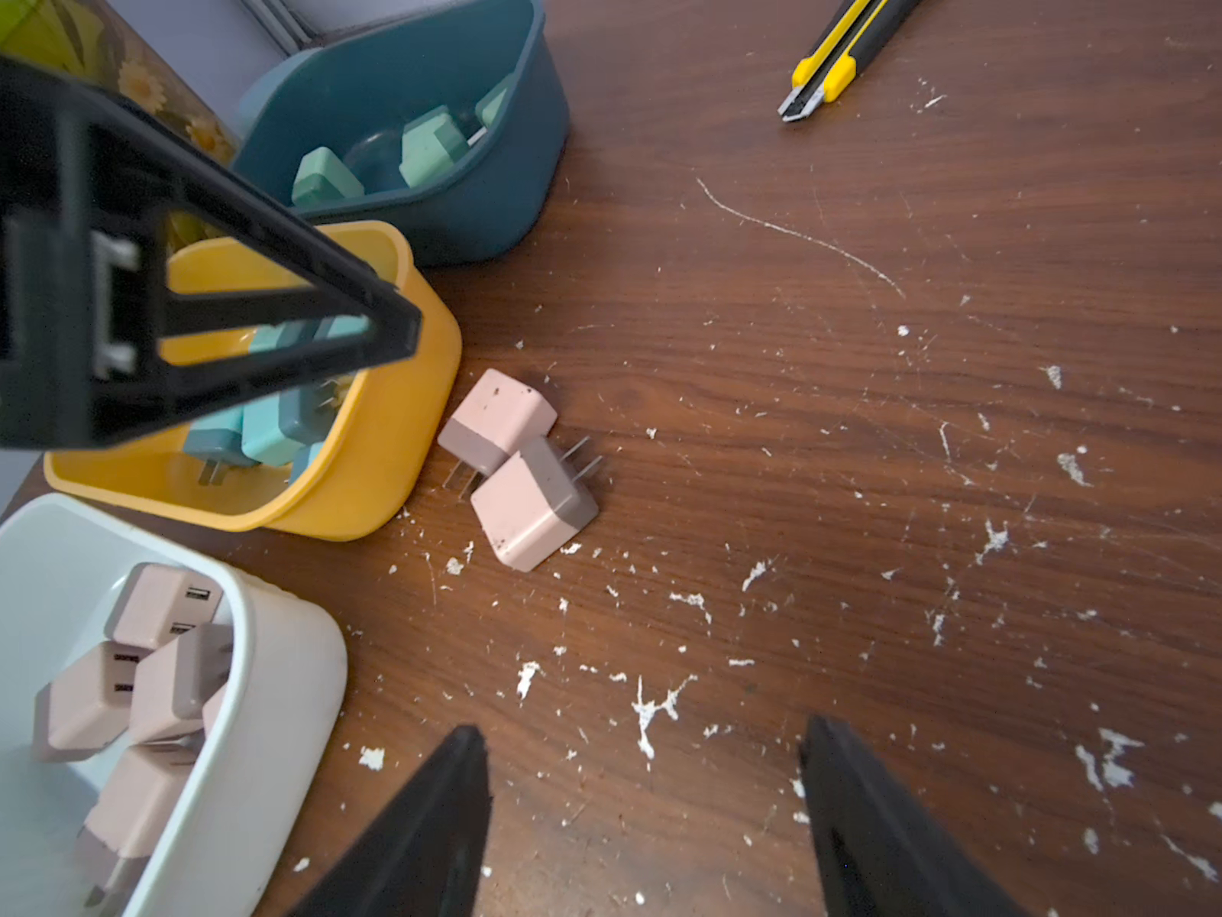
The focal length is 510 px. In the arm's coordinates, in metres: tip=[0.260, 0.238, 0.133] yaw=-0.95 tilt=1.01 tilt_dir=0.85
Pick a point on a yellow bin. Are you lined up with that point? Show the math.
Yellow bin: at (358, 479)
Where the gripper would land if it went straight down: (736, 763)
Error right in the picture: about -0.168 m
Error up in the picture: about 0.113 m
Picture right, in the arm's axes = (cos(yaw), sin(yaw)) = (cos(-0.95), sin(-0.95)) = (0.582, -0.813)
Picture up, in the arm's axes = (-sin(yaw), cos(yaw)) = (0.813, 0.582)
Move = error right * picture right + error up * picture up = -0.168 * (0.582, -0.813) + 0.113 * (0.813, 0.582) = (-0.006, 0.202) m
New position = tip + move = (0.260, 0.238) + (-0.006, 0.202) = (0.254, 0.440) m
Length of the move = sqrt((-0.006)^2 + 0.202^2) = 0.202 m
Lined up (within 0.02 m)? 0.202 >= 0.02, so no
